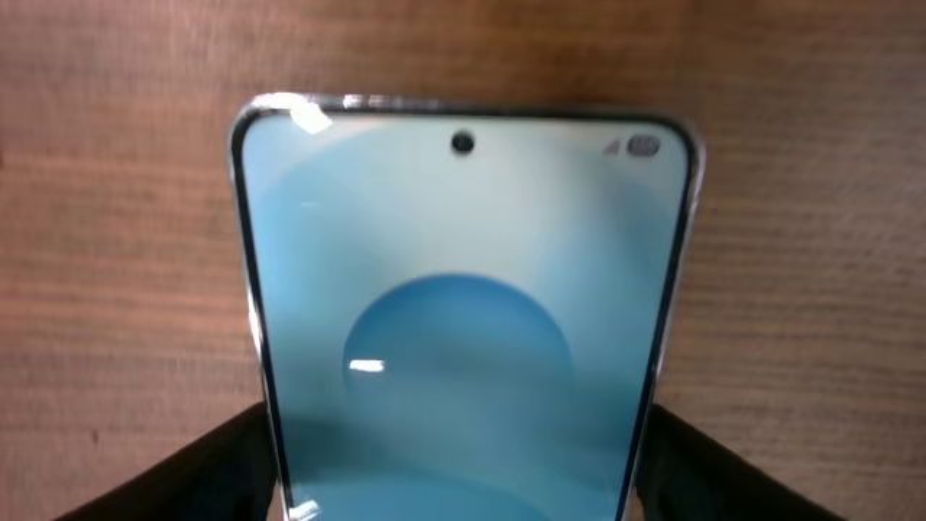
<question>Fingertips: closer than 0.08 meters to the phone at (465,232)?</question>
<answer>yes</answer>
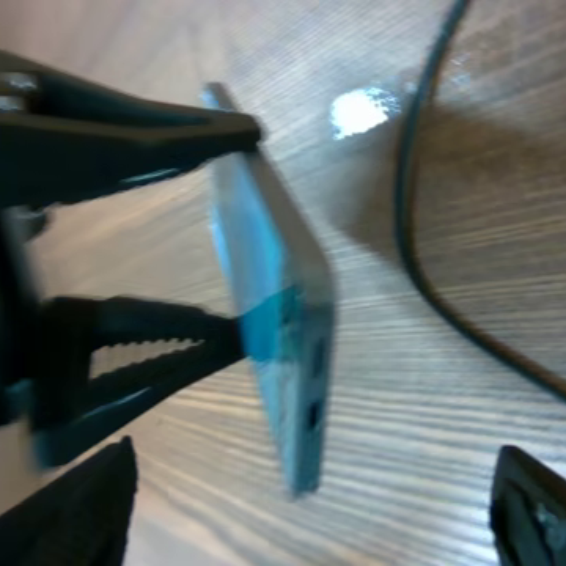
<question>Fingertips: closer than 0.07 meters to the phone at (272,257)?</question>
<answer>yes</answer>
